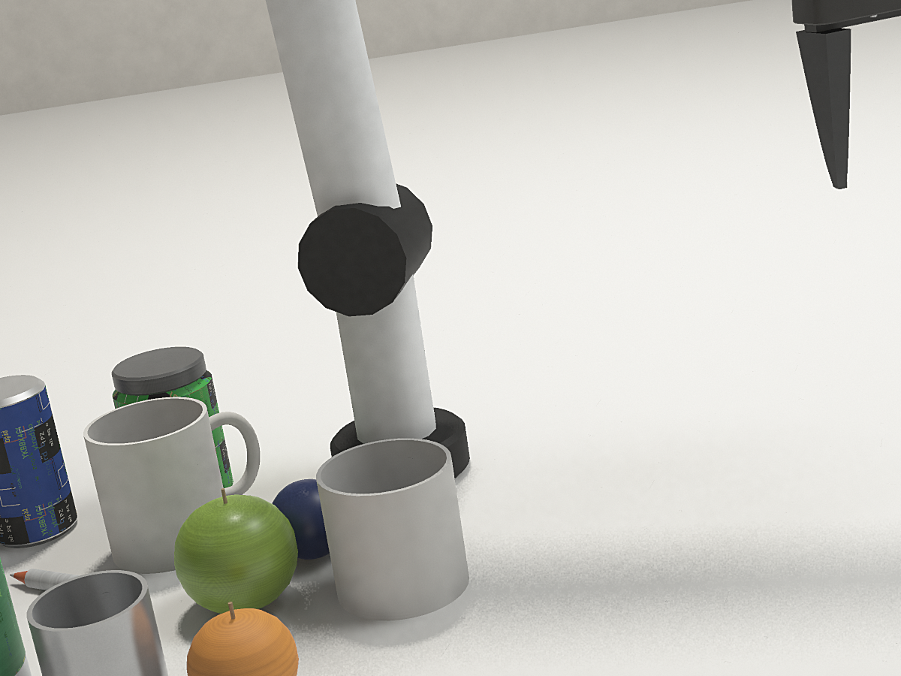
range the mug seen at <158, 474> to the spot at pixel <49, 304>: 87 centimetres
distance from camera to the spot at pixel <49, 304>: 177 centimetres
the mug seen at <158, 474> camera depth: 97 centimetres
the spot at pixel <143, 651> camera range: 77 centimetres
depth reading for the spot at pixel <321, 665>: 84 centimetres
